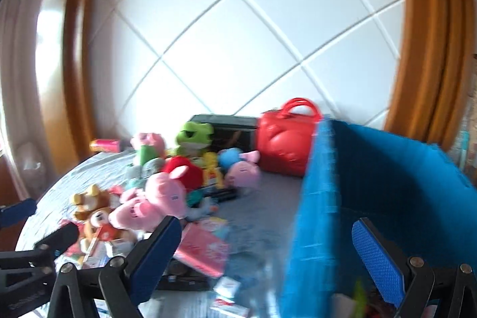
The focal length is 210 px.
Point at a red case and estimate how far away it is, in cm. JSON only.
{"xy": [285, 133], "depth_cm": 71.8}
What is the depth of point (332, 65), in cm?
77.0
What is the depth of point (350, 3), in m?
0.627
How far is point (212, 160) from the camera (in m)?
0.681
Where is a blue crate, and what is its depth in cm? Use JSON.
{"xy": [395, 180], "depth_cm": 58.3}
